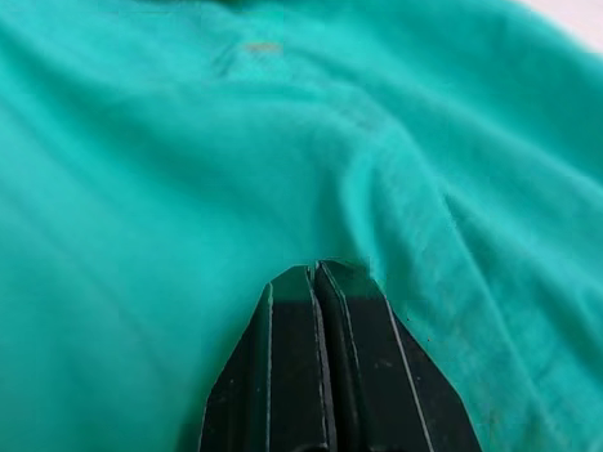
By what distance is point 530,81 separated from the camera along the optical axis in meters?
0.14

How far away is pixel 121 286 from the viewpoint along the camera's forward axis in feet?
0.29

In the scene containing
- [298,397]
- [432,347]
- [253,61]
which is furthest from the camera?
[253,61]

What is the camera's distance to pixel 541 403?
0.266 feet

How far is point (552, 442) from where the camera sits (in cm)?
7.8

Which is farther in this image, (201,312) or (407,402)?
(201,312)

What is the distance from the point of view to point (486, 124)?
4.95 inches

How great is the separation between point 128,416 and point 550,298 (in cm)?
7.5

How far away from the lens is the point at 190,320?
0.09 meters

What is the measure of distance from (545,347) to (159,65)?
0.349 feet

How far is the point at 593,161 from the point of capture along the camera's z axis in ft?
0.41

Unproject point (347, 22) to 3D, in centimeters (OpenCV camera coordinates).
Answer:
(1.4, -6.2, 15.5)

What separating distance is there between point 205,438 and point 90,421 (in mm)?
24

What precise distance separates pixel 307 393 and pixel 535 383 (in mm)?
44

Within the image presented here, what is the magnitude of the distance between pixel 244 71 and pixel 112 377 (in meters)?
0.08

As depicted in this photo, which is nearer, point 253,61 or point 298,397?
point 298,397

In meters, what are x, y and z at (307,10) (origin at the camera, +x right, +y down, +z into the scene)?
(0.002, -0.066, 0.157)

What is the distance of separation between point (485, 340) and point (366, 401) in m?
0.04

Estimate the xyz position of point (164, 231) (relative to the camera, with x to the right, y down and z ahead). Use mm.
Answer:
(-27, 1, 101)

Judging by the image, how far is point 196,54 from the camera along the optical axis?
13.2cm

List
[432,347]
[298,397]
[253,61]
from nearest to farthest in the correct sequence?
[298,397] < [432,347] < [253,61]

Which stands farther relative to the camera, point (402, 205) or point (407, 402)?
point (402, 205)

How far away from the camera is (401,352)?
0.222 feet
